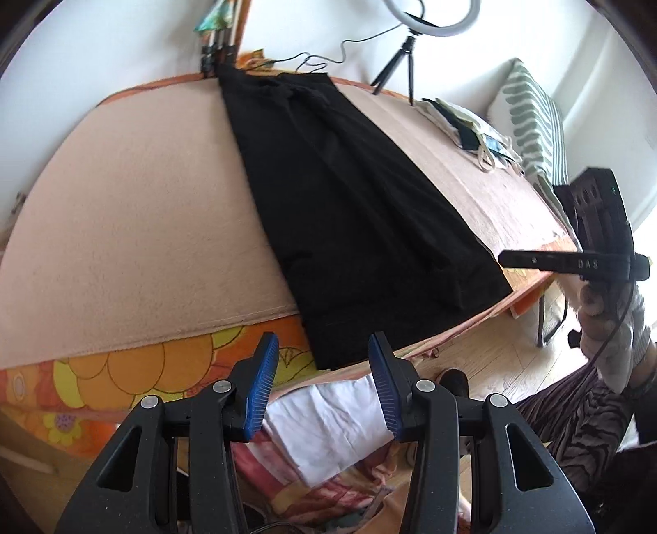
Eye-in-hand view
Tell me if point (469, 173) is beyond 32 in from the camera.
A) Yes
B) No
-> B
Kindly provide the distance between point (518, 259) and point (262, 304).
A) 6.0 in
B) 9.0 in
C) 20.6 in
D) 13.6 in
-> B
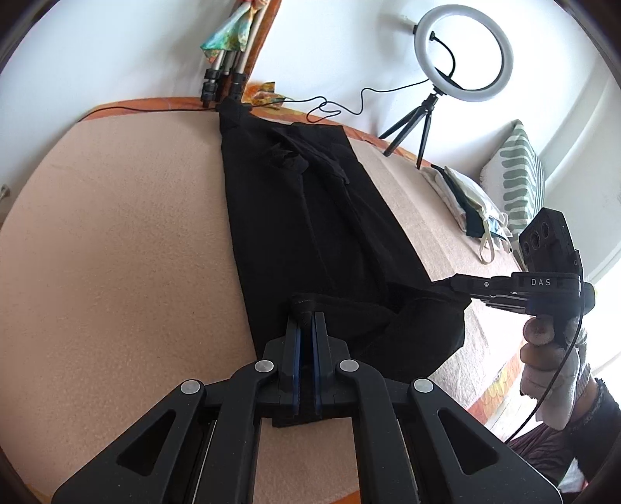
Tell me if point (280, 61) is beyond 40 in from the camera.
A) No
B) Yes
-> A
Kindly provide the distance between point (332, 223) and point (280, 61).
A) 39.0 in
B) 61.5 in
C) 15.7 in
D) 24.7 in
-> C
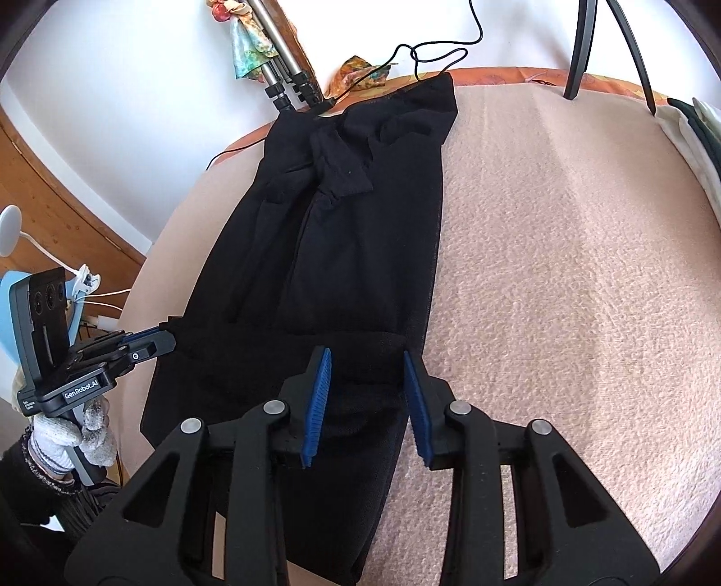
Tell me if point (458, 203) is beyond 3 in from the camera.
A) Yes
B) No
-> A
Kindly provide the distance between point (563, 407) and point (129, 355).
A) 5.2 in
B) 10.8 in
-> B
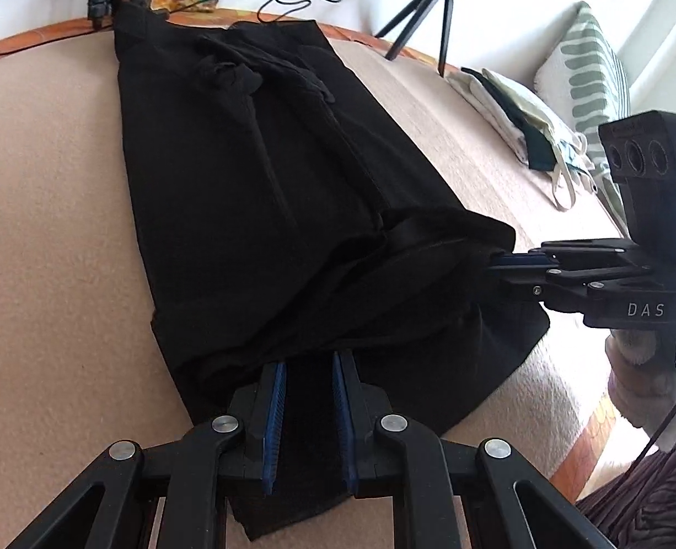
Tell me if point (294, 463) is beyond 10 in from the camera.
A) Yes
B) No
-> B
Kindly provide the distance between point (294, 463) and point (262, 1).
A) 12.3 in
B) 6.9 in
C) 21.8 in
D) 38.8 in
-> C
